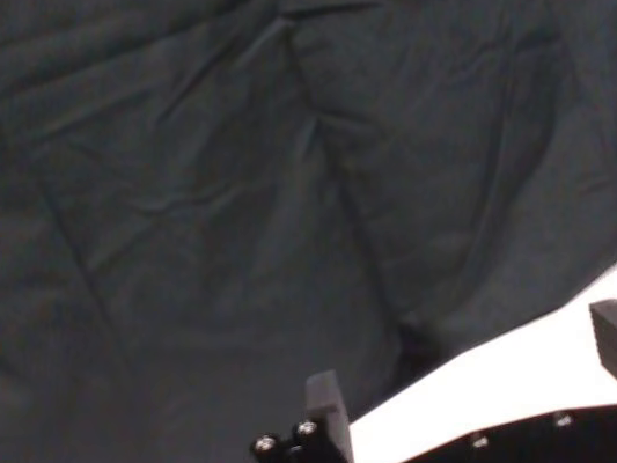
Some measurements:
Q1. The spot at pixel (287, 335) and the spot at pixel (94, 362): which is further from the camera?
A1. spot at pixel (287, 335)

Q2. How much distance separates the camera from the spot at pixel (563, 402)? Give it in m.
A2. 0.389

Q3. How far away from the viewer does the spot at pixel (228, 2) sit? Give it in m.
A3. 0.389

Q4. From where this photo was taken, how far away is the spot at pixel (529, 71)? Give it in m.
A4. 0.464

